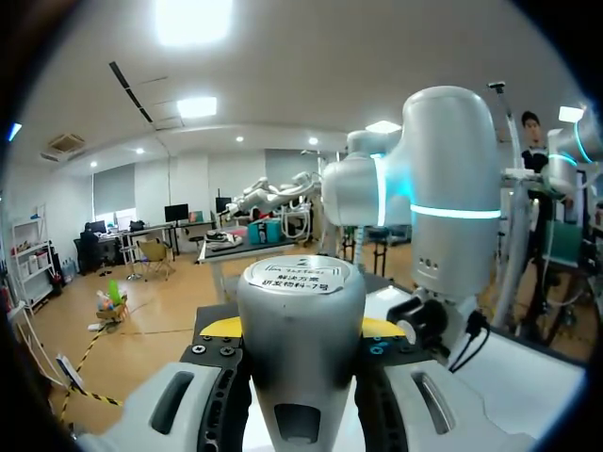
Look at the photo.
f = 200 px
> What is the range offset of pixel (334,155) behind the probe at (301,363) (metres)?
5.33 m.
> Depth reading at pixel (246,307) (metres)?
That's 0.07 m.
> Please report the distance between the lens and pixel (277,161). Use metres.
Somewhere near 4.89 m.
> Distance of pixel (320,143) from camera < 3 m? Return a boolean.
false
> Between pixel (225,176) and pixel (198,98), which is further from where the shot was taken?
That would be pixel (225,176).
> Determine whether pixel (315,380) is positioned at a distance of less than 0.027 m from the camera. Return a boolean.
false
